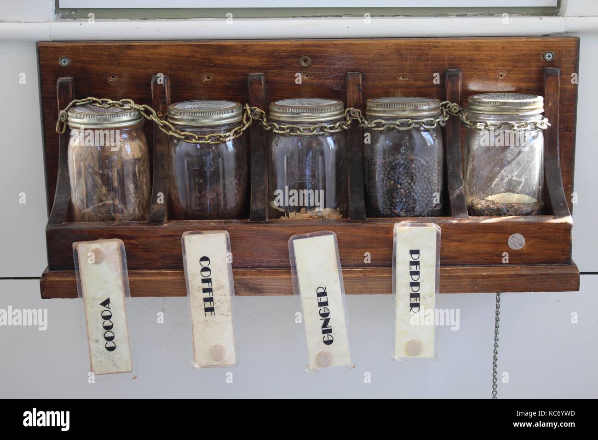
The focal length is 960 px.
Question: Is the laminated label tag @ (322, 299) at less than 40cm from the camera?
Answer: No

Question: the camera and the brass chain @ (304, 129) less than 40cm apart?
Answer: No

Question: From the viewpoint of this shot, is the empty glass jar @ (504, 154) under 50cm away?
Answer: No

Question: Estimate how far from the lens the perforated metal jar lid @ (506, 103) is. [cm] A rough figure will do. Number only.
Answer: 95

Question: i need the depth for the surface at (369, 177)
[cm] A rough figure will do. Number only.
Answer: 98

